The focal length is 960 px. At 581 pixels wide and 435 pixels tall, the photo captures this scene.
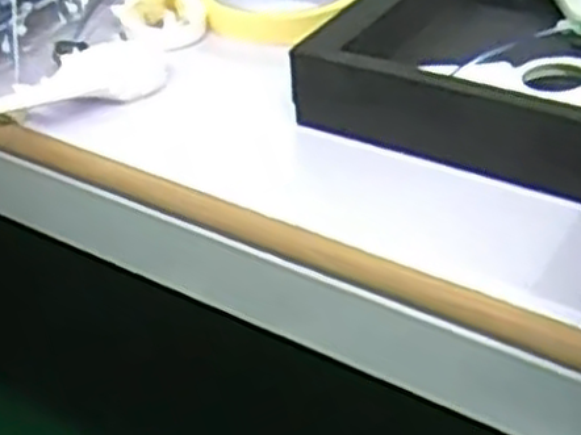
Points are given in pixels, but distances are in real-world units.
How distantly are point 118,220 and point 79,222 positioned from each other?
3.2 cm

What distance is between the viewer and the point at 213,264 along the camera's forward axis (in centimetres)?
40.5

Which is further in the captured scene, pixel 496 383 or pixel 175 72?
pixel 175 72

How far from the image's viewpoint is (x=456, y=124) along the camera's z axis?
1.251ft

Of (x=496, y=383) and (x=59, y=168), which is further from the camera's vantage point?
(x=59, y=168)

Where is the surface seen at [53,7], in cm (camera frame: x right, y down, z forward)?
(-12.8, -11.3, 51.7)

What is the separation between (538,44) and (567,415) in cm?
18.5

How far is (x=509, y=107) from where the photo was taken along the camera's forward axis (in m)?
0.371

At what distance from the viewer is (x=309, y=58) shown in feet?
1.330

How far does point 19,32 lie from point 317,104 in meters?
0.175

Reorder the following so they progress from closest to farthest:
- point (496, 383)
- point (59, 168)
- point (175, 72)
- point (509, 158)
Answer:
point (496, 383)
point (509, 158)
point (59, 168)
point (175, 72)

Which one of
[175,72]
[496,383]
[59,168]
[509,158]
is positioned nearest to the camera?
[496,383]

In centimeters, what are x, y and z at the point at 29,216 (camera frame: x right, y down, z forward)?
(-12.7, -0.1, 46.6)

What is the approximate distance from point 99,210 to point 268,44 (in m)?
0.136

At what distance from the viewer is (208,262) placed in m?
0.406

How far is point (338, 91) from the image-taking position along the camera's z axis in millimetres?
403

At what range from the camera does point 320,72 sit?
15.84 inches

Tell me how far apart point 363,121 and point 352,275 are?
0.261 ft

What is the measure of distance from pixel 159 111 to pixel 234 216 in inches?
4.21

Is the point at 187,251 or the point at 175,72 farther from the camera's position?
the point at 175,72

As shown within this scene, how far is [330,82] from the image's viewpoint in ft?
1.319

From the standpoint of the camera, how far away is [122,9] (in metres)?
0.519

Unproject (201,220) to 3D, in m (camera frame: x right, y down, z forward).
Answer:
(-0.036, 0.001, 0.392)
